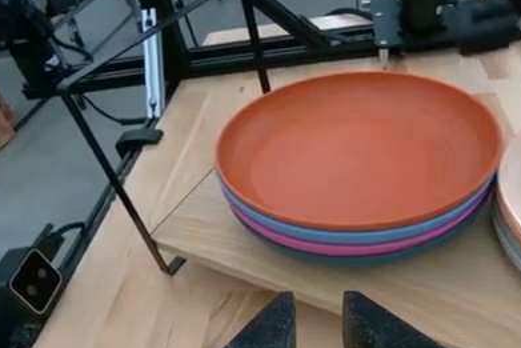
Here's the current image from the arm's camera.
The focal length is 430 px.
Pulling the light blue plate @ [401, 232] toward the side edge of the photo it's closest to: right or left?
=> Right
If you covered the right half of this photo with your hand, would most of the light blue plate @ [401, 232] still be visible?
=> No
